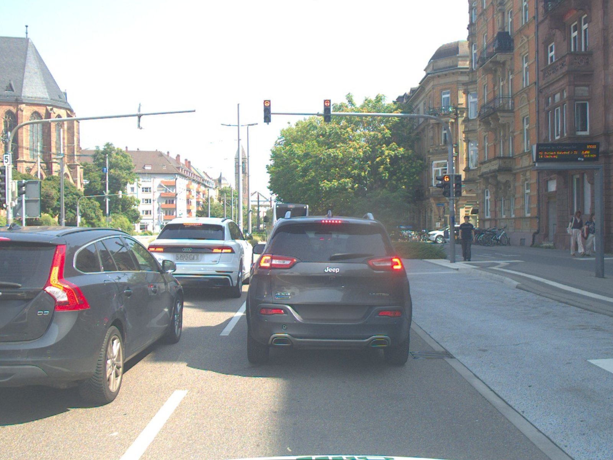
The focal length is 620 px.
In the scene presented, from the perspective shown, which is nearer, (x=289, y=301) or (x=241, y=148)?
(x=289, y=301)

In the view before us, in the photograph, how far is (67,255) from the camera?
5.06m

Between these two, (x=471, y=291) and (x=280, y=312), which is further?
(x=471, y=291)

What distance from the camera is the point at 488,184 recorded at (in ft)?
139

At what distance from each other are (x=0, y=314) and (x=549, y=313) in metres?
8.35

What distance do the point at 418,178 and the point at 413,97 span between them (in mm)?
9170

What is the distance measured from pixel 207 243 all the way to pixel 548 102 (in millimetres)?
23797

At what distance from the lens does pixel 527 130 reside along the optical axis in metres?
37.5

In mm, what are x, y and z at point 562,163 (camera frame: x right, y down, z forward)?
(6572, -1626, 15821)

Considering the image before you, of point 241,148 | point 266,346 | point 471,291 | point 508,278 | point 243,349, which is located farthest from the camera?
point 241,148

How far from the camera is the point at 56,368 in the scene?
4643mm

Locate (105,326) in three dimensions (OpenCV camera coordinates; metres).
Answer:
(-1.59, 0.73, 4.93)

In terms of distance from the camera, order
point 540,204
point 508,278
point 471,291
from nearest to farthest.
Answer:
1. point 471,291
2. point 508,278
3. point 540,204

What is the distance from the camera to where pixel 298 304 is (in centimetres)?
637

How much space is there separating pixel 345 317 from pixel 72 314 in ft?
8.90

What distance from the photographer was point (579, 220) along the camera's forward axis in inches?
992

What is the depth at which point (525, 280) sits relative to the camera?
1447 centimetres

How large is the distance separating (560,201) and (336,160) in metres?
36.5

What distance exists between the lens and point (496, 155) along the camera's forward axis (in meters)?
42.8

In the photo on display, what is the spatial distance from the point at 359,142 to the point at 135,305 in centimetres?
5976

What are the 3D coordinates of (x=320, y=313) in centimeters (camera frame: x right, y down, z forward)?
(14, 82, 639)

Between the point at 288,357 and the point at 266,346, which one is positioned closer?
the point at 288,357

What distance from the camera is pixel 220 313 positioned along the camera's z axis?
1096 centimetres
